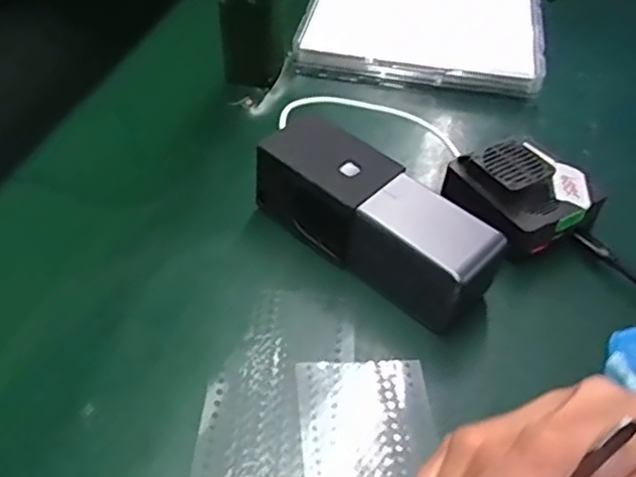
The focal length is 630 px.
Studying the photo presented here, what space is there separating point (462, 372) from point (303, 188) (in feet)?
0.487

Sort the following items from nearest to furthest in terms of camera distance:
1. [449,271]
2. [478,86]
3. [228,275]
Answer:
[449,271] → [228,275] → [478,86]

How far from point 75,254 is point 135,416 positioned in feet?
0.481

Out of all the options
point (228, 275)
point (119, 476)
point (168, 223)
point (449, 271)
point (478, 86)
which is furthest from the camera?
point (478, 86)

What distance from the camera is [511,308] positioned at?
431mm

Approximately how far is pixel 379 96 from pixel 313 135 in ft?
0.464

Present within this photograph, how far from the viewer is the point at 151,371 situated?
360mm

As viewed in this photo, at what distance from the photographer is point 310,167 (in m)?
0.394

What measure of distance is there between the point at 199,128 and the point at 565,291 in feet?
0.965

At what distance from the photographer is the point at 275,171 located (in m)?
0.406

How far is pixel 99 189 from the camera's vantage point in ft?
1.562

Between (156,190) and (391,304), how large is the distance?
0.201 meters

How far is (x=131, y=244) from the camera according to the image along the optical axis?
1.445 feet

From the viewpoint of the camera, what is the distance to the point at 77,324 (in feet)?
1.241

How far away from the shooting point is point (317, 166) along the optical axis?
1.298 feet

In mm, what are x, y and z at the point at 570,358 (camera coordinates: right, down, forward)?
(158, 75, 423)

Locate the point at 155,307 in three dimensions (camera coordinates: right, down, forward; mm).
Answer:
(-104, 44, 395)

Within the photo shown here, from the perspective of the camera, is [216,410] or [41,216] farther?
[41,216]

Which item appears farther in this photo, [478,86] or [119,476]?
[478,86]

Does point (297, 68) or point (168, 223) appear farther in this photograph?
point (297, 68)

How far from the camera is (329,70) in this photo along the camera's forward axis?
0.554 metres

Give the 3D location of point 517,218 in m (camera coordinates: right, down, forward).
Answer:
(0.124, -0.013, 0.412)

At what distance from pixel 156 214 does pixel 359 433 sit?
22.0 centimetres
